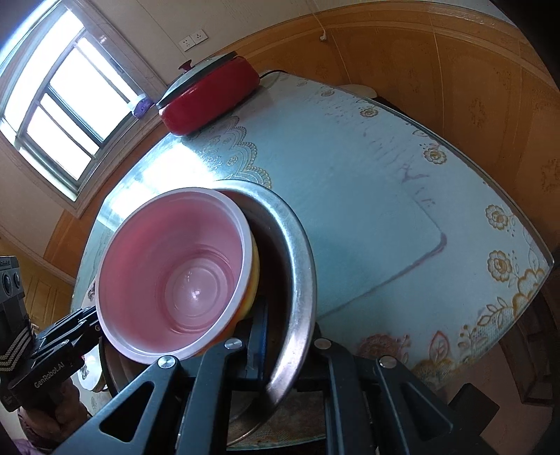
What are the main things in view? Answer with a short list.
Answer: bowls, red pot, table, window, black gripper
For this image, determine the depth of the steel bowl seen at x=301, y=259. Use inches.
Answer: 4 inches.
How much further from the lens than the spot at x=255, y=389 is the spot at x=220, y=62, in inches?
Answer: 13 inches.
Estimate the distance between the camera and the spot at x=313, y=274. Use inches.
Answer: 4 inches.
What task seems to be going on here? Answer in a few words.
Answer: handling nested bowls
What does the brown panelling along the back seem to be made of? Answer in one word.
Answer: wood
